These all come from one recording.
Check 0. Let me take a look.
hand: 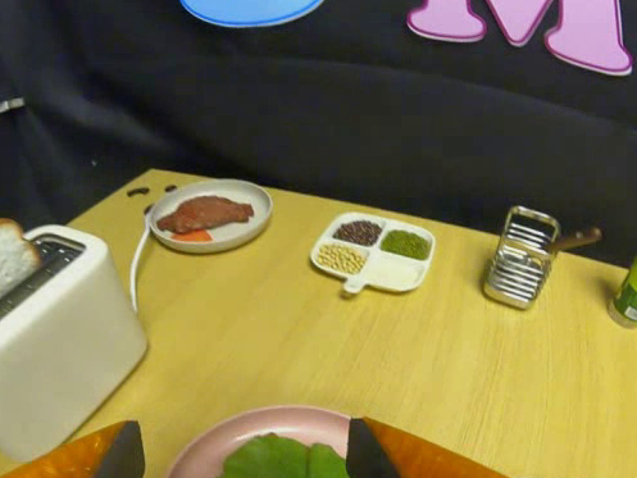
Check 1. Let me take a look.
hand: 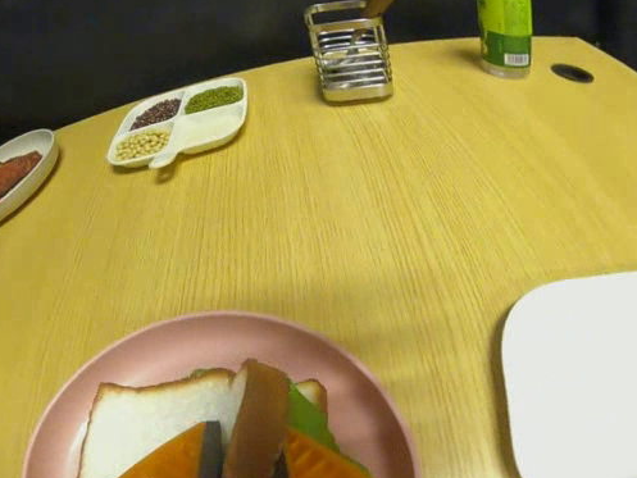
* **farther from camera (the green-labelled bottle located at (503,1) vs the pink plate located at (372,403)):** the green-labelled bottle
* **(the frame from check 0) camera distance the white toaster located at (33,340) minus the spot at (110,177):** -65 cm
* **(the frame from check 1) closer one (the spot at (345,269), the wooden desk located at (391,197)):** the spot at (345,269)
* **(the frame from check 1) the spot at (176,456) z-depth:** 11 cm
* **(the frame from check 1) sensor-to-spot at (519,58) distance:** 39 cm
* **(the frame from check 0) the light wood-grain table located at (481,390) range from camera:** 39 cm
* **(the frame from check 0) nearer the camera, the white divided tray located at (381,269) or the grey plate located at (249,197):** the white divided tray
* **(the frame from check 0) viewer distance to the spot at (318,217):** 69 cm
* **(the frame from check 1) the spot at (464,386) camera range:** 20 cm
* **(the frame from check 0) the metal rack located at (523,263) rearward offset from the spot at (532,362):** 8 cm
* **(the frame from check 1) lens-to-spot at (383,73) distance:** 40 cm
